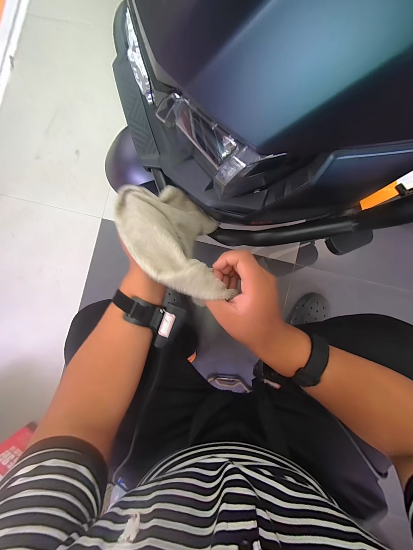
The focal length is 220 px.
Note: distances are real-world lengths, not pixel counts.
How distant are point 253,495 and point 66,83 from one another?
148.8 centimetres

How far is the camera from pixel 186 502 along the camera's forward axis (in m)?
0.225

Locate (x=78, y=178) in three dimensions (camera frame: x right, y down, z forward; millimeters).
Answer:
(-580, -437, 1008)

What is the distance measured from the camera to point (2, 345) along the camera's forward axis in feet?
3.362

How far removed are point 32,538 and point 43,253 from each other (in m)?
1.070

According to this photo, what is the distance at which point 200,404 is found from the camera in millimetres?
434

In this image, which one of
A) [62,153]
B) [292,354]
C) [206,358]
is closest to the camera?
[292,354]

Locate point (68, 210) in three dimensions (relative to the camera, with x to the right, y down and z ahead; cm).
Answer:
(-62.5, -29.1, 100.8)

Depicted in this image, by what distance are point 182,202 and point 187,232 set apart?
0.162 feet

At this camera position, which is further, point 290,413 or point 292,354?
point 290,413

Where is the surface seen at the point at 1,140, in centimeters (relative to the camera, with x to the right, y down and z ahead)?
(-96.2, -63.3, 104.3)

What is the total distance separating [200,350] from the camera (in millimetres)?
888

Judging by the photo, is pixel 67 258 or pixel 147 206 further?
pixel 67 258

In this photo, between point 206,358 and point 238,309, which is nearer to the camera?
point 238,309

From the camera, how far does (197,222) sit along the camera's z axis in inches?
14.49

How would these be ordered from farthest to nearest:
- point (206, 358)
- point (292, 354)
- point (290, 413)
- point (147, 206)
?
point (206, 358) > point (290, 413) > point (147, 206) > point (292, 354)

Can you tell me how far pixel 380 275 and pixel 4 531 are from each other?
1441 millimetres

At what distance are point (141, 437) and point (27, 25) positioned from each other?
5.794 ft

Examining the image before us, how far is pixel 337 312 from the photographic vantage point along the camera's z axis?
81.0 centimetres

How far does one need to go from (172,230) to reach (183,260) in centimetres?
7.9

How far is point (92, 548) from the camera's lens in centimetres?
17.6

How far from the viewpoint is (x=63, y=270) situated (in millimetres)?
987

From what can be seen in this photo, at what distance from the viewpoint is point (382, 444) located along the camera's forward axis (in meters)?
0.270
